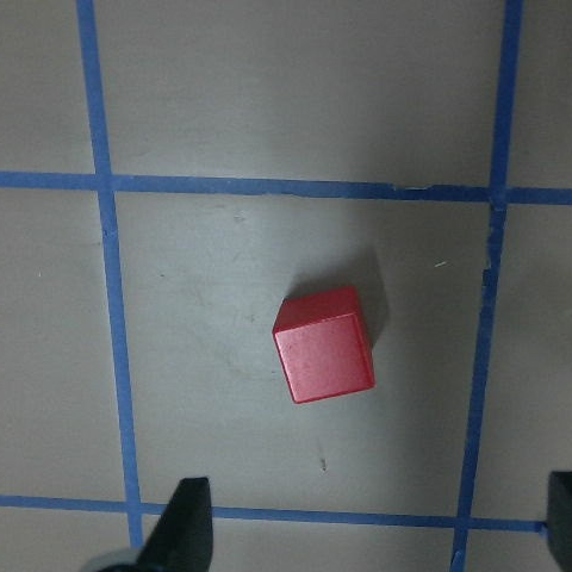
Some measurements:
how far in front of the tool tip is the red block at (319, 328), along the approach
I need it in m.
Looks like 0.149 metres.
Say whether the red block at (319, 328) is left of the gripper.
Yes.
